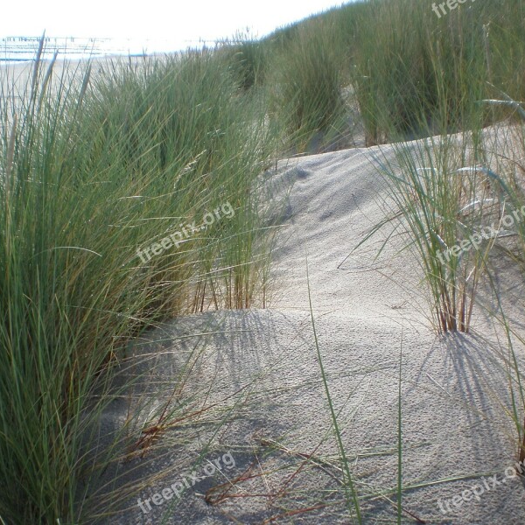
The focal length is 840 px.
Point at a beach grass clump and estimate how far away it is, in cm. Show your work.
Location: (441, 222)
Endpoints: (425, 140), (462, 331)
Span in pixels = √((462 − 425)² + (331 − 140)²) = 195 px
Real span ≈ 60.0 cm
Distance = focal length × real span ÷ span in pixels = 840 × 60.0 ÷ 195 = 258.5 cm
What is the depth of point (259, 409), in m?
2.115
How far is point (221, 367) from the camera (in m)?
2.297
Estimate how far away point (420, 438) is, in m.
1.973
